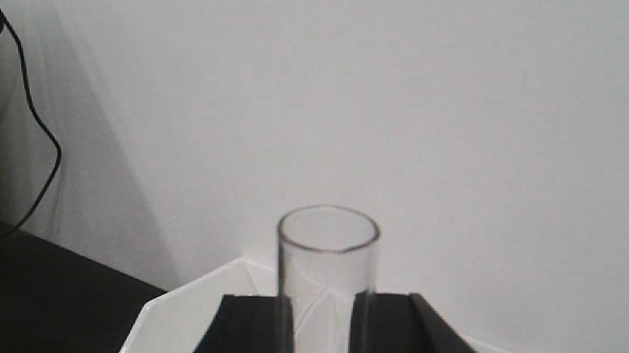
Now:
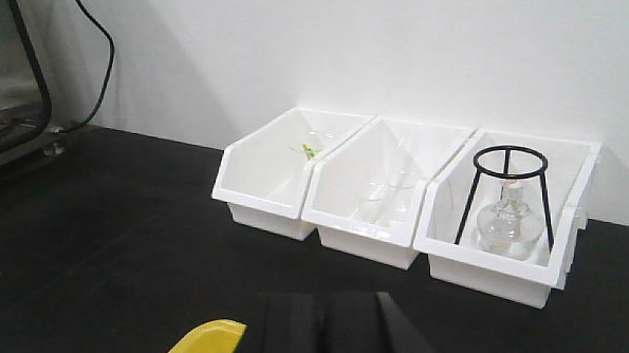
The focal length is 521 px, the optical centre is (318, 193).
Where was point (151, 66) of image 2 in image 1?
[96, 184]
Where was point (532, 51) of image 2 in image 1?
[499, 255]
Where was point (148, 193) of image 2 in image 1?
[51, 335]
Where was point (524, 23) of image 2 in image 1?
[493, 225]
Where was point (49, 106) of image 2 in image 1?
out of view
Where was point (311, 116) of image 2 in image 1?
[255, 272]
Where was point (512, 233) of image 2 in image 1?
out of view
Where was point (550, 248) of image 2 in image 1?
out of view
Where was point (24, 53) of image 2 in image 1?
out of view
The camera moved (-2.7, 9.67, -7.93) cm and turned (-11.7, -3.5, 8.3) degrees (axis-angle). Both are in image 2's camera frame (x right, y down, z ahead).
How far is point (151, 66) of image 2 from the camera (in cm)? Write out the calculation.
Match in image 1: (96, 184)
Lens distortion: small
With the camera's turn undone = (96, 184) rotated by (11.7, 3.5, -8.3) degrees = (122, 108)
Shift in y = 108 - 66 = 42 px
Pixels from centre = 108 - 193 = -85 px
Depth = (focal length · move down - pixels from centre · move ahead) / shift = (521 · 9.67 - (-85) · (-7.93)) / 42 = (5038.07 - 674.05) / 42 = 4364.02 / 42 = 103.9 cm
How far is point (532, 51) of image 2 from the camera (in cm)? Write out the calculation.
Match in image 1: (499, 255)
Lens distortion: small
With the camera's turn undone = (499, 255) rotated by (11.7, 3.5, -8.3) degrees = (535, 119)
Shift in y = 119 - 51 = 68 px
Pixels from centre = 119 - 193 = -74 px
Depth = (focal length · move down - pixels from centre · move ahead) / shift = (521 · 9.67 - (-74) · (-7.93)) / 68 = (5038.07 - 586.82) / 68 = 4451.25 / 68 = 65.5 cm
